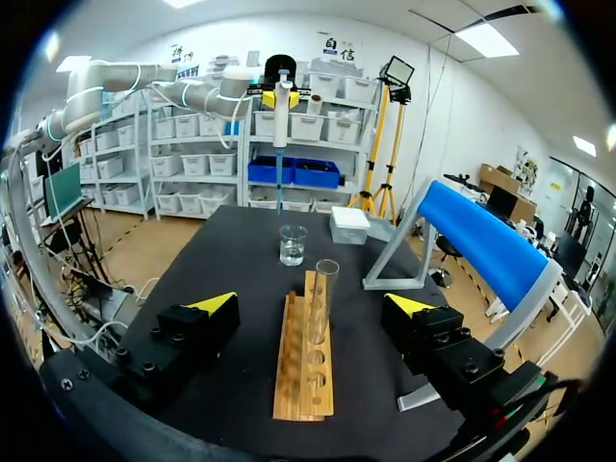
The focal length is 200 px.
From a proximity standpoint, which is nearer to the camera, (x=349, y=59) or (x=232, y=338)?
(x=232, y=338)

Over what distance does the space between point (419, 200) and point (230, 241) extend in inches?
19.17

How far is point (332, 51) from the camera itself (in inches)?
65.84

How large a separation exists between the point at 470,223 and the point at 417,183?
2580 mm

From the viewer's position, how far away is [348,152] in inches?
89.42

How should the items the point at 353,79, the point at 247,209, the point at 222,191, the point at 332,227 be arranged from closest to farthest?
1. the point at 332,227
2. the point at 247,209
3. the point at 353,79
4. the point at 222,191

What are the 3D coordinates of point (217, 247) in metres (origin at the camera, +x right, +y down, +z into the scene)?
(-0.259, 0.061, 0.508)

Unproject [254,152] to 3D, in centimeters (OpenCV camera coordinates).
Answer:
(-65.6, -82.8, 214.2)

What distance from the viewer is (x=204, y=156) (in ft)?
5.698

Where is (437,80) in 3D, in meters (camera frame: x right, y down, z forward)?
(1.637, -1.899, 1.761)

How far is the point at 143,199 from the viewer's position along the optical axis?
6.082ft

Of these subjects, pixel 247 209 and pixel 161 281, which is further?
pixel 247 209

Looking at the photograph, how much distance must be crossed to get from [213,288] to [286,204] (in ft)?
5.443

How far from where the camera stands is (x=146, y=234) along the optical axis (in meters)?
1.699

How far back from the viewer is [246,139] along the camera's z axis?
1.666 metres

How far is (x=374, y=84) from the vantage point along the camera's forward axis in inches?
56.73

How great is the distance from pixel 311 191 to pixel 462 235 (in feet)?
6.946

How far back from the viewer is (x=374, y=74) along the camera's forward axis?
1.807 m

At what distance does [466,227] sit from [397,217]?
2.597 meters

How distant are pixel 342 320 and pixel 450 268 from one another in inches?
82.96

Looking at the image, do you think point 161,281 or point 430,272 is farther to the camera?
point 430,272

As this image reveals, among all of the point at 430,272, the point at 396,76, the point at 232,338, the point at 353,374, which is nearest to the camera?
the point at 353,374

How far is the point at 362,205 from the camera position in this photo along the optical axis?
1934 millimetres
